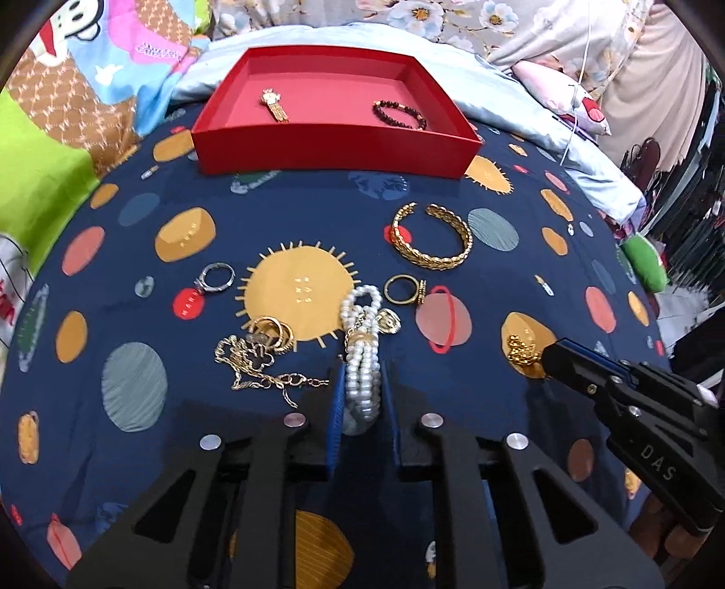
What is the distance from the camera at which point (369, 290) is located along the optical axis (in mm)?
152

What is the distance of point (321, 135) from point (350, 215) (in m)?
0.067

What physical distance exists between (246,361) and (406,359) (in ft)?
0.261

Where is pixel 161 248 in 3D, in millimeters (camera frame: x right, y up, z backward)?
(-134, 31, -148)

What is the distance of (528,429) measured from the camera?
124mm

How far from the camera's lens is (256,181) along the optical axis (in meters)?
0.193

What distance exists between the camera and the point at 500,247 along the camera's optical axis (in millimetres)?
198

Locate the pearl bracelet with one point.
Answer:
(360, 363)

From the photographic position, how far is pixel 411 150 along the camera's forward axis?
0.204 m

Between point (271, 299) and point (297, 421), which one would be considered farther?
point (271, 299)

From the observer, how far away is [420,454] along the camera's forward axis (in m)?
0.068

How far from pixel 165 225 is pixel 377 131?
0.171m

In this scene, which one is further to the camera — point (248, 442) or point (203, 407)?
point (203, 407)

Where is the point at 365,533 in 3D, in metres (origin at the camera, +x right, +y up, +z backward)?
(0.001, -0.104, -0.088)

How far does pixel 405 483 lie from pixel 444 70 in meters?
0.819

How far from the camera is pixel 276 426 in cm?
7.5

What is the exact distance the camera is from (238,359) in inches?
4.84

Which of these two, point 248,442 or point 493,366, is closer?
point 248,442
